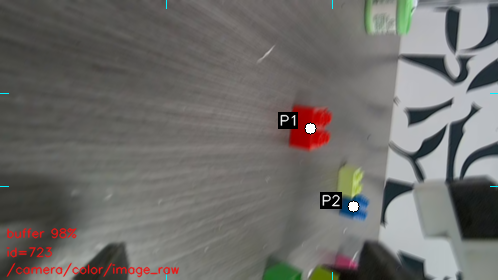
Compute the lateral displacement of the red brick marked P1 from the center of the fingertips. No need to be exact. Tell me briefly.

0.06 metres to the right, more or less.

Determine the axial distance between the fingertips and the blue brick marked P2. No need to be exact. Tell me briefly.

0.22 metres along the approach axis.

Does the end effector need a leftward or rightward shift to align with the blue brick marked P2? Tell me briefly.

Looks like right.

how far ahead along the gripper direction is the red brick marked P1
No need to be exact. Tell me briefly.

Approx. 0.13 metres.

